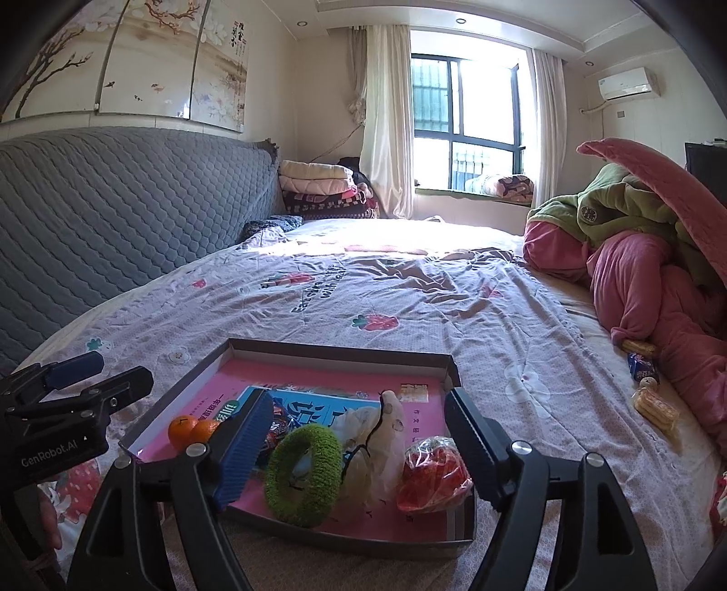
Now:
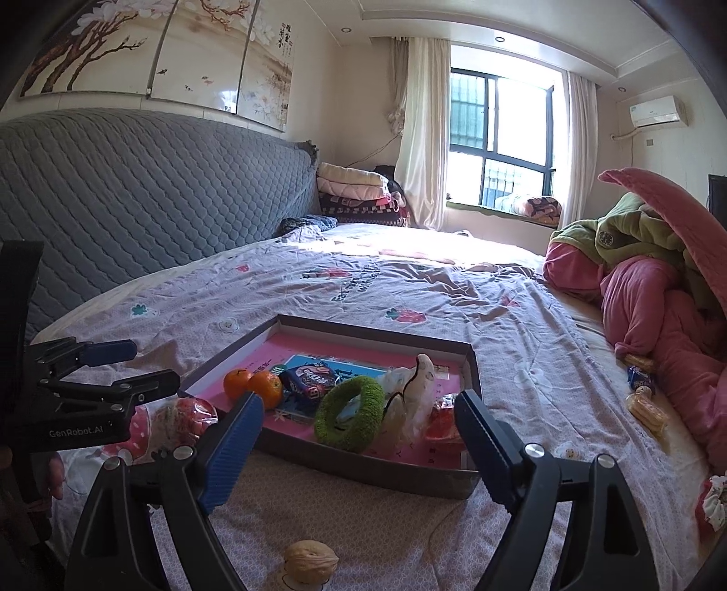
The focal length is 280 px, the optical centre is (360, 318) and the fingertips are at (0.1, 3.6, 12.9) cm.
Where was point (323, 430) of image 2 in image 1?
[273, 497]
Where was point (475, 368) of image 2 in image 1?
[459, 384]
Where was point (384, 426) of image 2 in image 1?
[344, 491]
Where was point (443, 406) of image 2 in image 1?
[418, 462]
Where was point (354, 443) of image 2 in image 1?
[307, 520]
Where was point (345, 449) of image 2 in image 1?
[297, 525]
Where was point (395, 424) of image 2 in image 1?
[358, 487]
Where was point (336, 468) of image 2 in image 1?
[294, 539]
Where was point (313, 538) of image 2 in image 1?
out of view
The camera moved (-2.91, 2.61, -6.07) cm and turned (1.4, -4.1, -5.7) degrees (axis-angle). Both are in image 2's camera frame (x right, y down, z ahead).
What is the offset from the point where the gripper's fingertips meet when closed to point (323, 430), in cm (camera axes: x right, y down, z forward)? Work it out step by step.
Same point in image 1: (273, 497)
Lens distortion: too large to triangulate
Depth: about 21.7 cm
Right of the camera: about -3.1 cm
Down from the camera: about 9.3 cm
From the fingertips = (right, down, depth) - fingertips = (-3.1, 9.3, 21.7) - (0.1, 3.6, 12.9) = (-3.2, 5.7, 8.8) cm
Between the fingers? no
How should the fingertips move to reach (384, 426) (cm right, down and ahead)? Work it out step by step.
Same point in image 1: (344, 491)
Lens distortion: too large to triangulate
Depth: about 21.1 cm
Right of the camera: about 1.9 cm
Down from the camera: about 8.6 cm
From the fingertips = (right, down, depth) - fingertips = (1.9, 8.6, 21.1) - (0.1, 3.6, 12.9) = (1.8, 5.0, 8.2) cm
Between the fingers? no
